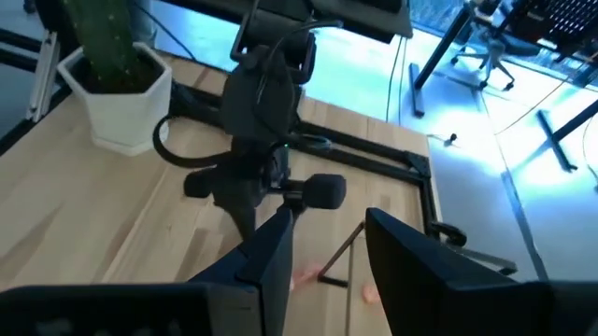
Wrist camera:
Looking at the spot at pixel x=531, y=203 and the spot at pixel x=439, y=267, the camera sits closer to the spot at pixel x=439, y=267.
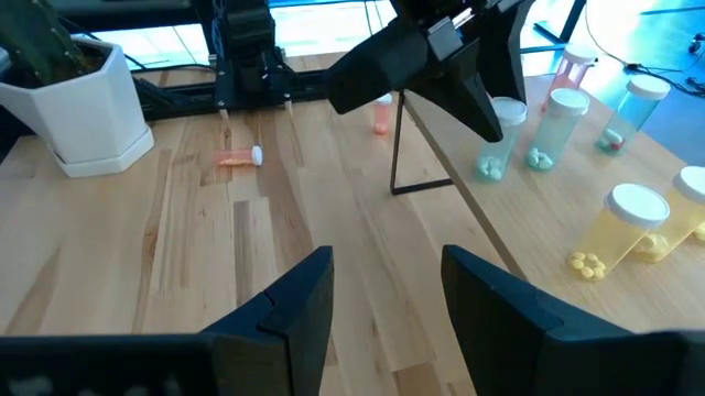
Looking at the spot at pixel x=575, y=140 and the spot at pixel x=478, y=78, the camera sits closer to the spot at pixel x=478, y=78.
